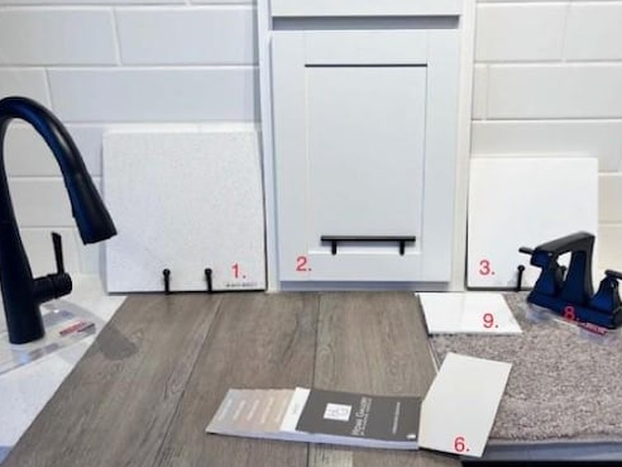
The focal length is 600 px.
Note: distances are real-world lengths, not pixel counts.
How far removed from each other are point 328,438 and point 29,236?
0.82m

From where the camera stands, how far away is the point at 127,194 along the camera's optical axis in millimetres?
1163

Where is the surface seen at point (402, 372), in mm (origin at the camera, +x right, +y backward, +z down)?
(138, -886, 208)

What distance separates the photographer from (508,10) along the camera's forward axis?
3.50 ft

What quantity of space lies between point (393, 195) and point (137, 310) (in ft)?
1.71

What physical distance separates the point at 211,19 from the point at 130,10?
0.15m

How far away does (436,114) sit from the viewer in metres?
1.06

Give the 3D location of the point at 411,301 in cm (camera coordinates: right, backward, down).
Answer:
(19, -112, 13)

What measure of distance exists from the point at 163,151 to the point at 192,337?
1.20 feet

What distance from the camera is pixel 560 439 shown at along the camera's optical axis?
743 millimetres

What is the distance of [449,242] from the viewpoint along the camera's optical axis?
1.13m

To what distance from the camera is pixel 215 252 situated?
117cm

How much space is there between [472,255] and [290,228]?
14.2 inches

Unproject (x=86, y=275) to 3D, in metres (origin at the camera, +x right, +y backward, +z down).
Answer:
(-0.47, -1.27, 0.09)

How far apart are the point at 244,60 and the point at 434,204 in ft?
1.46

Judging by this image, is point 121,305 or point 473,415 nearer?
point 473,415

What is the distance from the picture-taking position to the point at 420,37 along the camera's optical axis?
1.03 metres

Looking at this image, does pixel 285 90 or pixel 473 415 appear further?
pixel 285 90

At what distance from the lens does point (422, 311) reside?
1.07 metres

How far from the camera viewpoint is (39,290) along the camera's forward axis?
0.99 m
